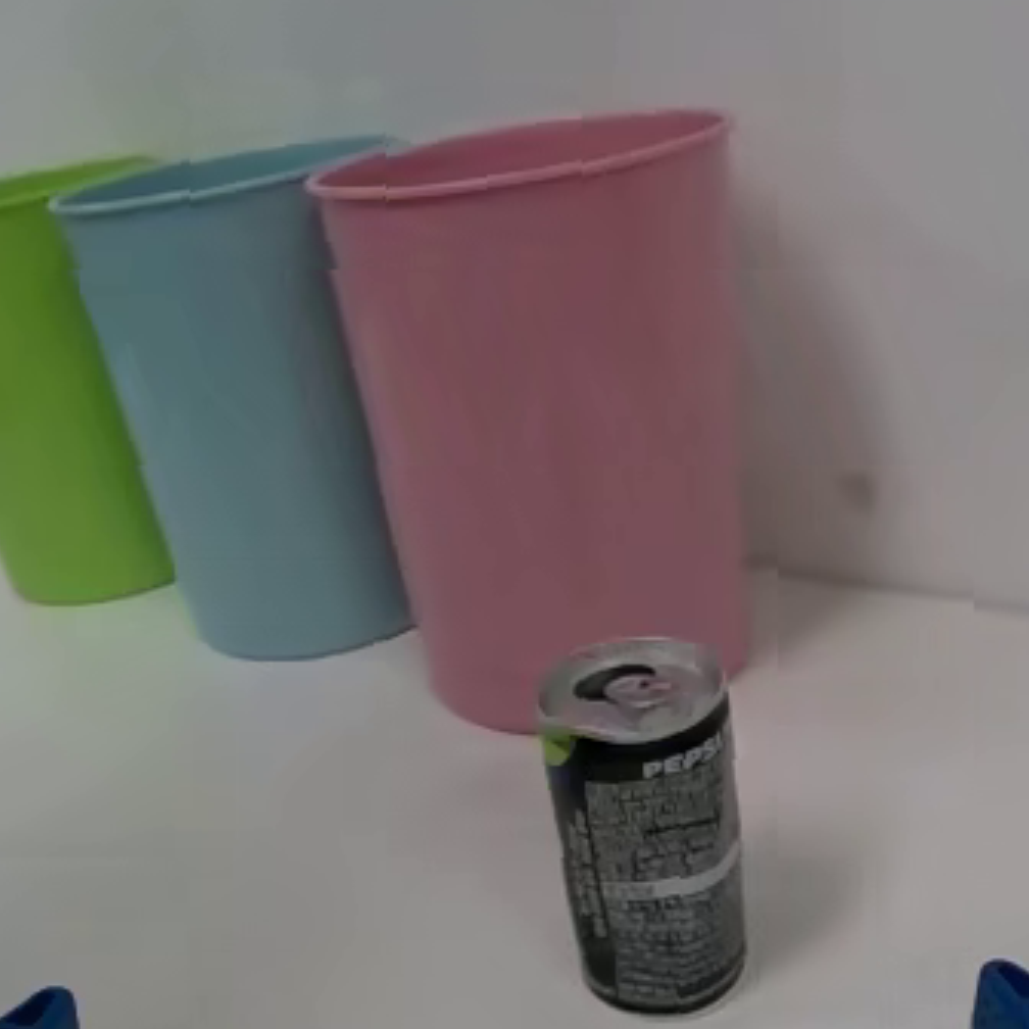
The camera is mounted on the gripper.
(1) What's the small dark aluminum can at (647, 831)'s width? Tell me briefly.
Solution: Probably around 50 millimetres.
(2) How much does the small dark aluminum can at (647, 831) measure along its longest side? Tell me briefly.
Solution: I'd guess 111 millimetres.
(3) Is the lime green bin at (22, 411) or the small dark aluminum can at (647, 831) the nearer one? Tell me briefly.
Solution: Should be the small dark aluminum can.
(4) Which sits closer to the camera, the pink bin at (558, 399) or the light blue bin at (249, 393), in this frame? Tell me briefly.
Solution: The pink bin is closer to the camera.
